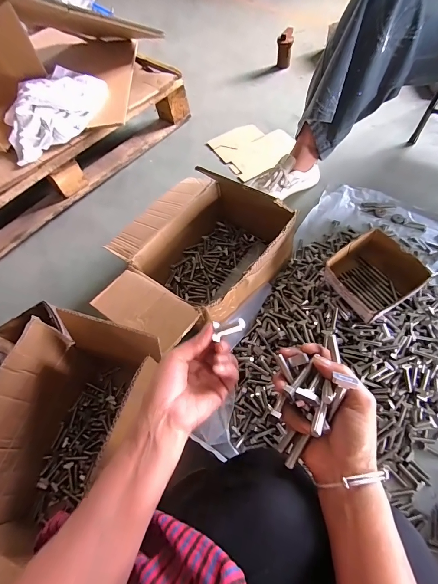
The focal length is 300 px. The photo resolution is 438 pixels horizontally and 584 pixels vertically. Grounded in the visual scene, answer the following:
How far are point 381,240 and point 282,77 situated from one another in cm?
107.1

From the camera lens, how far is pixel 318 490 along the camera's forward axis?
0.891 feet

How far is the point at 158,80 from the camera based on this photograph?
106.6 cm

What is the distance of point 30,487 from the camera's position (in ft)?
1.935

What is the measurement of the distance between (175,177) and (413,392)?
0.985 metres

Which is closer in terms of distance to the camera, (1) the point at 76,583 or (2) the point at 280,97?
(1) the point at 76,583

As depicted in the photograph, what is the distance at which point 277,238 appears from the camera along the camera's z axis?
660 mm

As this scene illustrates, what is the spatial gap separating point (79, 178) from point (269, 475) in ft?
3.453

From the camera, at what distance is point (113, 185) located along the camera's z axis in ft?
3.571

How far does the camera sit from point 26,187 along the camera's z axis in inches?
35.08

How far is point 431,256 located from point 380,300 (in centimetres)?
31.6

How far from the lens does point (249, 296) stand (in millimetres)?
698

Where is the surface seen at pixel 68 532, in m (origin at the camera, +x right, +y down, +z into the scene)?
(-0.127, 0.202, 0.252)

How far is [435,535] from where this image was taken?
53.5 centimetres

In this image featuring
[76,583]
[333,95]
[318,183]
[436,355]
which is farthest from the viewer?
[318,183]

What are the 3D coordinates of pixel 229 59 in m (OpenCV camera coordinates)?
(0.047, -1.075, 1.381)

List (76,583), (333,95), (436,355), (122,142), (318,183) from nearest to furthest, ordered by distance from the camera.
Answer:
(76,583), (436,355), (333,95), (318,183), (122,142)

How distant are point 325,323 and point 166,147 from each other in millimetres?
881

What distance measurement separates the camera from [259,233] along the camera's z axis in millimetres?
874

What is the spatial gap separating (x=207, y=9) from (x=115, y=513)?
2377mm

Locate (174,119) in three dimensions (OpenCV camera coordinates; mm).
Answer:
(-176, -676, 1170)

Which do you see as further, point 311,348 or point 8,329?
point 8,329

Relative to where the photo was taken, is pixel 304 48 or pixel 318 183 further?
pixel 304 48
